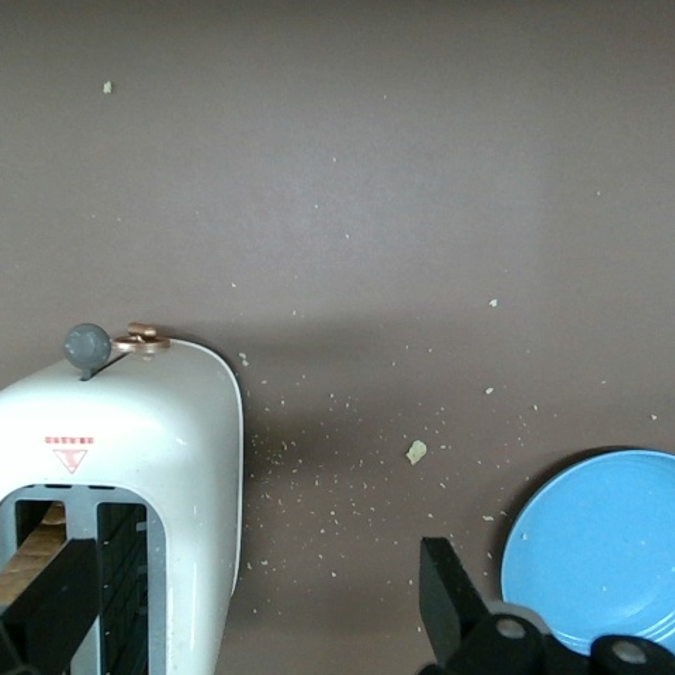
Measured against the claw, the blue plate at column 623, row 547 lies right.
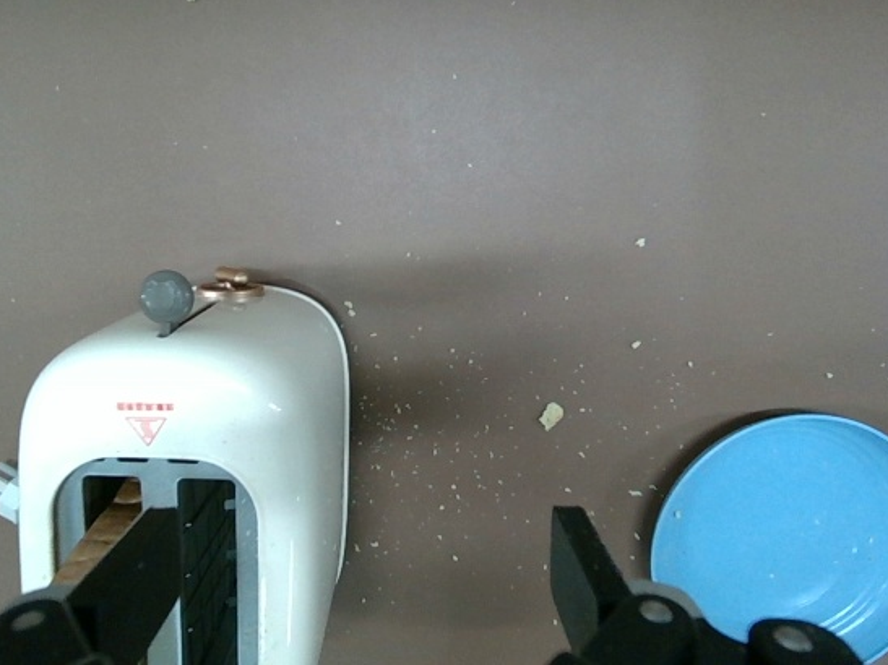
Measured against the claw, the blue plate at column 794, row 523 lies right.
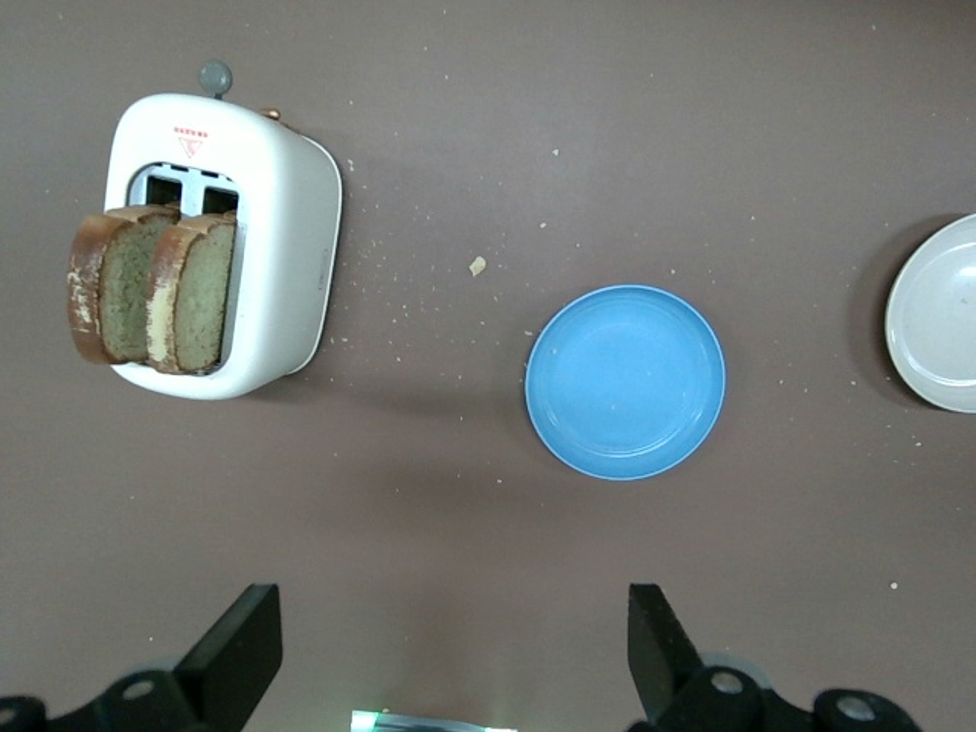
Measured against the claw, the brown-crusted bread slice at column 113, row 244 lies left.
